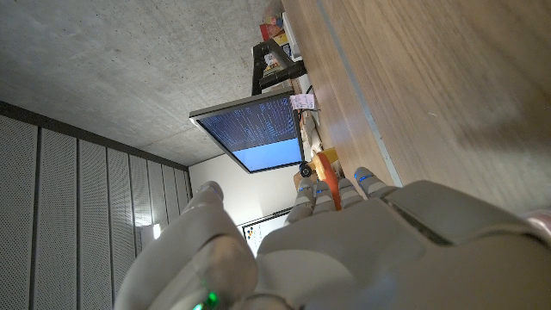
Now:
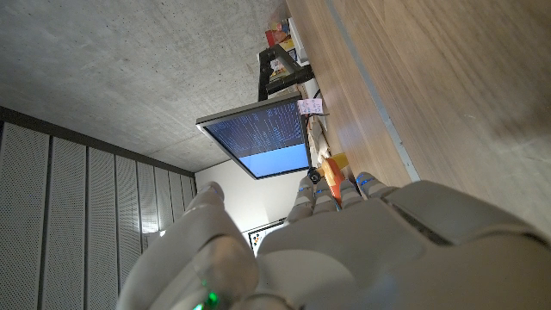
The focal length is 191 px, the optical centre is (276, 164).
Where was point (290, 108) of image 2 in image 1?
[283, 103]
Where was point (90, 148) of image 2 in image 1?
[81, 140]
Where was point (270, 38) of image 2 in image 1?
[265, 32]
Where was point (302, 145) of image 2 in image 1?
[295, 140]
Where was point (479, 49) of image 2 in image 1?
[437, 55]
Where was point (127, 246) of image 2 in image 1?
[121, 241]
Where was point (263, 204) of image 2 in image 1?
[257, 198]
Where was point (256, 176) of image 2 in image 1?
[250, 170]
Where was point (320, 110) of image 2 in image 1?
[312, 106]
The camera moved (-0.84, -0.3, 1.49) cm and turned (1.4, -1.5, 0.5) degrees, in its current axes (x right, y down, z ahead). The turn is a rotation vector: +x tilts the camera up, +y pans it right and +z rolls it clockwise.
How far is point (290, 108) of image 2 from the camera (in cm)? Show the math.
Match in image 1: (283, 103)
Lens distortion: small
Without the rotation = (283, 103) rotated by (-1.4, 1.5, -0.5) degrees = (287, 108)
Shift in x = 287 - 290 = -3 px, too small to triangulate
Depth by eye: about 64.0 cm
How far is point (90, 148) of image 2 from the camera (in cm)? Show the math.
Match in image 1: (81, 140)
Lens distortion: small
Without the rotation = (81, 140) rotated by (-1.4, 1.5, -0.5) degrees = (91, 147)
Shift in x = 91 - 90 = 1 px, too small to triangulate
Depth by eye: about 138.2 cm
